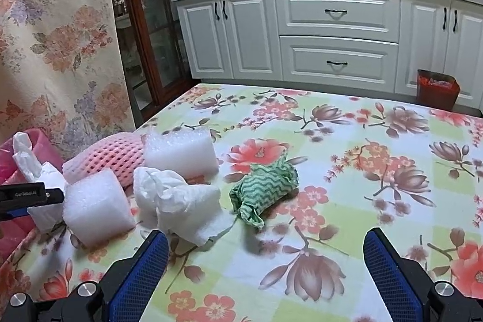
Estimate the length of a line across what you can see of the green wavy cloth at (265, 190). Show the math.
Physical span ≈ 4.2 cm
Endpoints: (248, 173), (278, 202)
Span in the image = √((278 − 248)² + (202 − 173)²) = 42 px
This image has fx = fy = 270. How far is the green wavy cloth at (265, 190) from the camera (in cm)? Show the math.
Distance = focal length × physical span ÷ span in the image = 270 × 4.2 ÷ 42 = 27.0 cm
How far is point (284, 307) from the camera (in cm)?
19.2
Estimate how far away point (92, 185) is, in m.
0.257
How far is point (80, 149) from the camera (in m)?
0.551
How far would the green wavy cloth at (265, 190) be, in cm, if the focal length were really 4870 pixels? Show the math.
Distance = focal length × physical span ÷ span in the image = 4870 × 4.2 ÷ 42 = 487.0 cm
